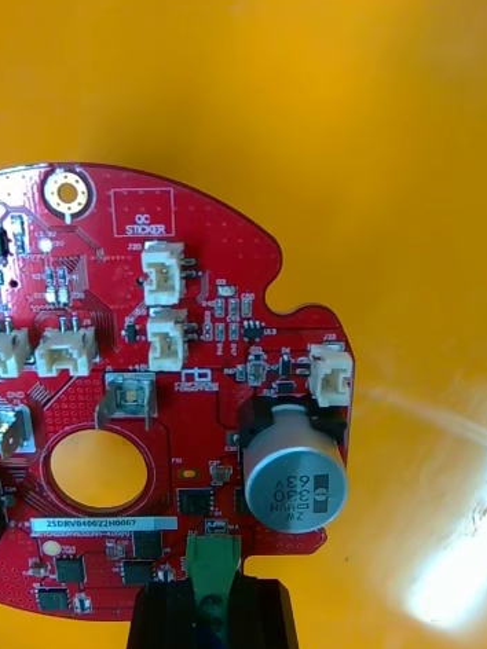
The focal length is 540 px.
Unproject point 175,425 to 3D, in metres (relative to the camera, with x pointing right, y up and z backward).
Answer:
(-0.013, -0.019, -0.101)

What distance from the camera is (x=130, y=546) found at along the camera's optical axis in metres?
0.109

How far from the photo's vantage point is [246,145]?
131mm

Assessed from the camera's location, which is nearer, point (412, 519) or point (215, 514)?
point (215, 514)

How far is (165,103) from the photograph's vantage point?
0.128 m

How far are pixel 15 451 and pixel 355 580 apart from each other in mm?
109

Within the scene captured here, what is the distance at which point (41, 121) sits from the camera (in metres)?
0.128

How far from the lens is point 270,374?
0.322ft

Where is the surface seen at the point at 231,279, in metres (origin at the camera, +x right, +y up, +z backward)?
(-0.002, 0.008, -0.092)

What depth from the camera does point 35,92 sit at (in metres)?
0.127

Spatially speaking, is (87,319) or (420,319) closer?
(87,319)

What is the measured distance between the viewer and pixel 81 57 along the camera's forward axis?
0.126m

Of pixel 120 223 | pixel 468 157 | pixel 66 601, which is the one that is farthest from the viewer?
pixel 468 157

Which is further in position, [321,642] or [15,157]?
[321,642]

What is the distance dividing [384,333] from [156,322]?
0.237 feet

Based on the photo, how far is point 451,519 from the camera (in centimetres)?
15.4

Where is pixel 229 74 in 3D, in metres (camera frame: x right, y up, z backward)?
(-0.003, 0.058, -0.128)

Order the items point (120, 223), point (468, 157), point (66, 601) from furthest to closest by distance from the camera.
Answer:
point (468, 157) → point (66, 601) → point (120, 223)

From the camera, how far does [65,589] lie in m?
0.111

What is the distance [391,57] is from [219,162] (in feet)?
0.152

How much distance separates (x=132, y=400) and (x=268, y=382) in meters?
0.025

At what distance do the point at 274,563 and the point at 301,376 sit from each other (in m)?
0.084
